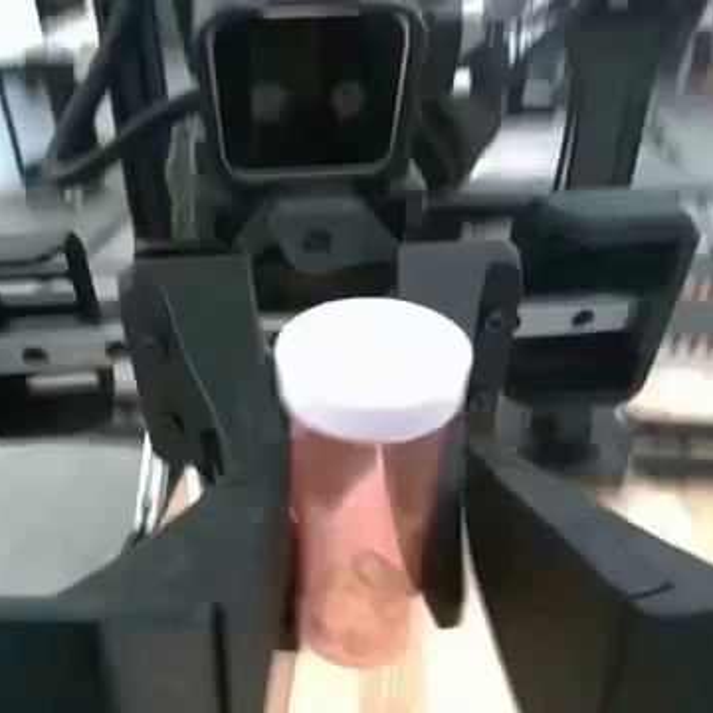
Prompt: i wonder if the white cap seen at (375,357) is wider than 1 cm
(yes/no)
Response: Yes.

